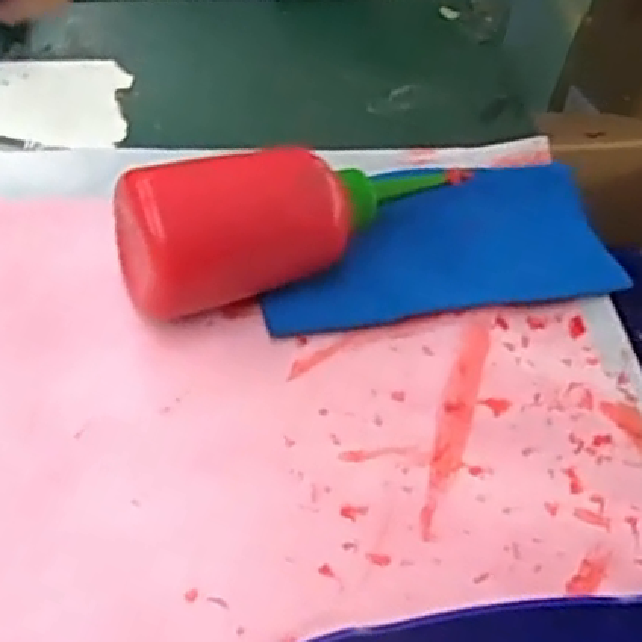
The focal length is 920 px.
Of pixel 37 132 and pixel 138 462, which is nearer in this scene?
pixel 138 462

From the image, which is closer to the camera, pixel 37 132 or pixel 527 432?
pixel 527 432

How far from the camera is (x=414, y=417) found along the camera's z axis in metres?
0.405

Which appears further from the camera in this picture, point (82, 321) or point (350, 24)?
point (350, 24)

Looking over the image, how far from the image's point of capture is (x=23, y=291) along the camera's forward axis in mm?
406

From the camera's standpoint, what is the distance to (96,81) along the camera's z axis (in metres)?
0.499

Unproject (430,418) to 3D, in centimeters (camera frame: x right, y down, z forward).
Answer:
(4.5, 4.0, 40.6)

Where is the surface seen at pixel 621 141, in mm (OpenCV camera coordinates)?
(382, -233, 1226)

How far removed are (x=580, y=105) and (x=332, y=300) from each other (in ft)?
4.062

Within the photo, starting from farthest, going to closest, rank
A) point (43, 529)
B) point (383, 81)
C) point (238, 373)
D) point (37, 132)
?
point (383, 81)
point (37, 132)
point (238, 373)
point (43, 529)

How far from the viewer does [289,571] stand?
35.7 centimetres

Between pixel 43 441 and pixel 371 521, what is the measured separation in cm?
13.4

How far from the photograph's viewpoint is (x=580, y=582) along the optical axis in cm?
37.4

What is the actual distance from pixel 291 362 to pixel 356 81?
205mm

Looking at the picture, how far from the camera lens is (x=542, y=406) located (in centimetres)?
41.4

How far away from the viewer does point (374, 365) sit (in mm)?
416

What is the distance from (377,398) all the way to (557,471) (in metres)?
0.077

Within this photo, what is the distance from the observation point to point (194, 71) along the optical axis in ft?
1.663

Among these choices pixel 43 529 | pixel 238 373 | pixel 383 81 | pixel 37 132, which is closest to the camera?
pixel 43 529

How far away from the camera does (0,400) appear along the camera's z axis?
37.6 centimetres

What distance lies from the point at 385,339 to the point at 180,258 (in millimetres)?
104

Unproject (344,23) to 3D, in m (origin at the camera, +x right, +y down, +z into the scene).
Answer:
(0.015, -0.185, 0.564)

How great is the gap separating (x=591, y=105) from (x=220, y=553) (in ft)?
4.397
